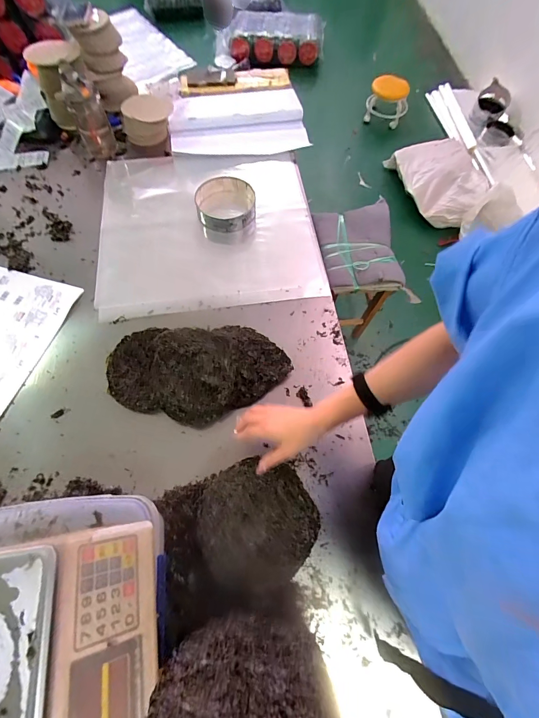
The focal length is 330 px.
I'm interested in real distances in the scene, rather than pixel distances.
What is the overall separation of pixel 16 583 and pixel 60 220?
99.7 centimetres

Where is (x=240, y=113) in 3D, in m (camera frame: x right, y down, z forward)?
(-0.105, -0.897, 1.208)

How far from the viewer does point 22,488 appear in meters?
0.672

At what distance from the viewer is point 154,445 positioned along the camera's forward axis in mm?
726

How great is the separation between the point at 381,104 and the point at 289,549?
7.894 feet

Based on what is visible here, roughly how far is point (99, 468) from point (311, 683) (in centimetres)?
54.4

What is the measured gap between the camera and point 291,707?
0.330m

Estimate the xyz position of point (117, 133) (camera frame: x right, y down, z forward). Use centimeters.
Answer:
(-53.6, -79.7, 116.7)

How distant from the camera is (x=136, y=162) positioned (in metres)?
1.161

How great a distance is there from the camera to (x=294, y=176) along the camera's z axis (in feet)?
3.808

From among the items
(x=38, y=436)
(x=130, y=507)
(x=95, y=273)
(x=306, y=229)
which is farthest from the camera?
(x=306, y=229)

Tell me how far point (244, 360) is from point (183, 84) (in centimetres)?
122.6

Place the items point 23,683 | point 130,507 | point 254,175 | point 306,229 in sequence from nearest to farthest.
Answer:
point 23,683
point 130,507
point 306,229
point 254,175

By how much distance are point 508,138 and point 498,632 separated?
258.6 cm

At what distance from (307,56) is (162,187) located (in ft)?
6.006

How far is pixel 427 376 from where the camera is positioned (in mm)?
462

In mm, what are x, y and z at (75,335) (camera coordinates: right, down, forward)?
(-490, -58, 832)

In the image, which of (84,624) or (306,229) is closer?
(84,624)

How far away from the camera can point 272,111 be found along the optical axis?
3.935 ft

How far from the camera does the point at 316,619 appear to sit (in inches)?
23.15

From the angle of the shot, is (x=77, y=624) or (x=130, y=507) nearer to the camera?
(x=77, y=624)

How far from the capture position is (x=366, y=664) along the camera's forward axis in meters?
0.557

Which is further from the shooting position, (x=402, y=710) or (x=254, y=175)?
(x=254, y=175)
